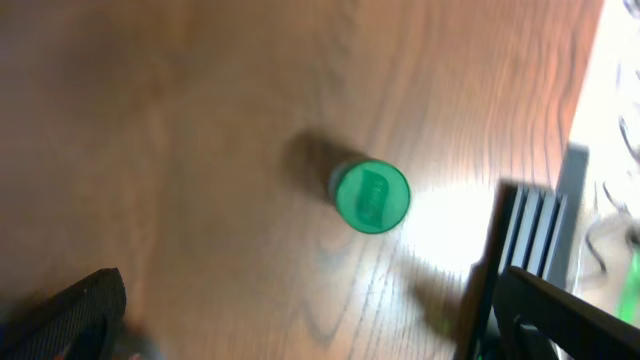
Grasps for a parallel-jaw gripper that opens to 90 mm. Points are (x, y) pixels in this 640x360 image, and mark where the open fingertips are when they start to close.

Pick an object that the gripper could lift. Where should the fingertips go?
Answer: [[339, 227], [396, 157]]

